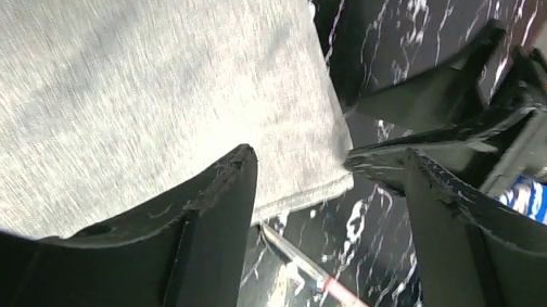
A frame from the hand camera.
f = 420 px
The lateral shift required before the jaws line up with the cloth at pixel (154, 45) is 0.094 m left.
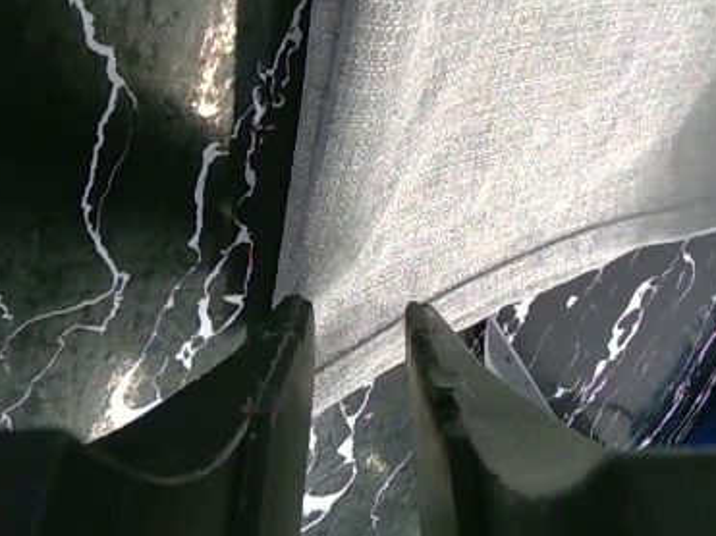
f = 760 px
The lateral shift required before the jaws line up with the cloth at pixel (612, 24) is 0.061 m right.
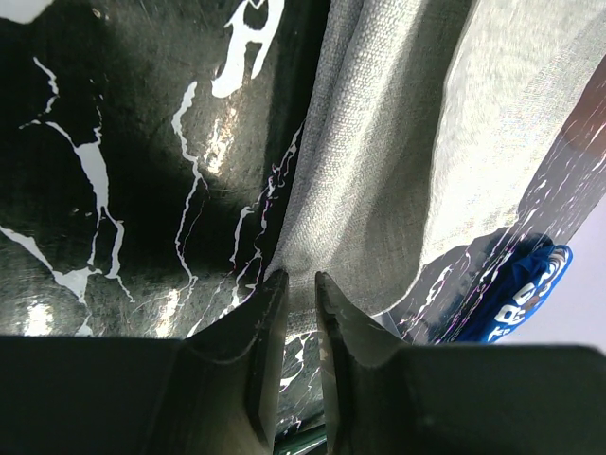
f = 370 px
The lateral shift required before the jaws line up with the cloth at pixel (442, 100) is 0.057 m right.
